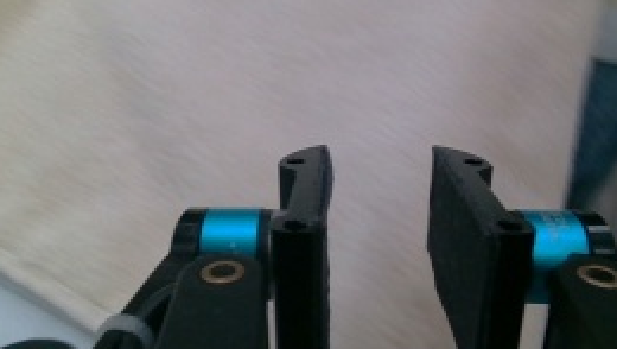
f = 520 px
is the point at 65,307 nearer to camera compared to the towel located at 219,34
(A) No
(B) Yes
B
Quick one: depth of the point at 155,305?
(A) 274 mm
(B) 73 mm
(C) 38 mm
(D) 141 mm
B
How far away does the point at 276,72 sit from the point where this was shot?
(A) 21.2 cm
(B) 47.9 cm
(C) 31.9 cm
A
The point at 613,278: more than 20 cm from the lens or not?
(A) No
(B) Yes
A
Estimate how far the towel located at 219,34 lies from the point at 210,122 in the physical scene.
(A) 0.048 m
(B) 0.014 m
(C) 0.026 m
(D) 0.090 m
A
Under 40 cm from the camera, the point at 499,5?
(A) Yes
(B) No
A
